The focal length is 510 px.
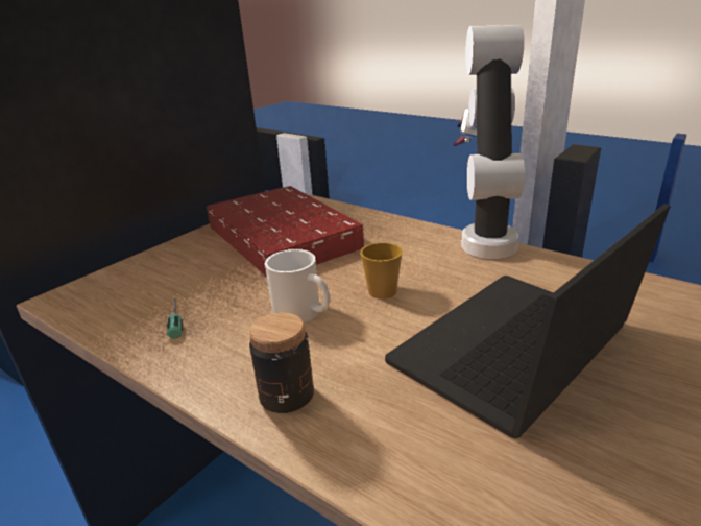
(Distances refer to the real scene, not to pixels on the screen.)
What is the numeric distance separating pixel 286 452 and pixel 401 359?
193 mm

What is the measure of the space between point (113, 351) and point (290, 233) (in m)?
0.359

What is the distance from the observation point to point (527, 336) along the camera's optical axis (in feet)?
2.280

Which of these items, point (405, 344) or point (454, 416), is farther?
point (405, 344)

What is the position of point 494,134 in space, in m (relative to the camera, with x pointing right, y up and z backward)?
(0.253, 0.225, -0.871)

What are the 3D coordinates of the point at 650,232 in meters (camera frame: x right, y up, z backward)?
(0.368, 0.038, -0.600)

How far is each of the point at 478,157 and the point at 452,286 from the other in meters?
0.236

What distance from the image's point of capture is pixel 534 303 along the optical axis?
768mm

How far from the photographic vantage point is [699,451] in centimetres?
52.0

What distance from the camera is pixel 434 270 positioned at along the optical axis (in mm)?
905

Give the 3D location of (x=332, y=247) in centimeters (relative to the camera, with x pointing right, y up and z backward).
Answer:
(-3.3, 2.8, -95.6)

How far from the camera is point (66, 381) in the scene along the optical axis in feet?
3.614

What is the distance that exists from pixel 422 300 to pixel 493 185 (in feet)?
0.795

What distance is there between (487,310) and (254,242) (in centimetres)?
43.3

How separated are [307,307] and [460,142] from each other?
0.758 metres

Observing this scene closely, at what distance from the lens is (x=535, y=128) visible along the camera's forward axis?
1895mm

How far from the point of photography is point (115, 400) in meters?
1.206

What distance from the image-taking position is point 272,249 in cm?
89.8

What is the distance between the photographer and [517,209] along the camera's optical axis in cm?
207.1
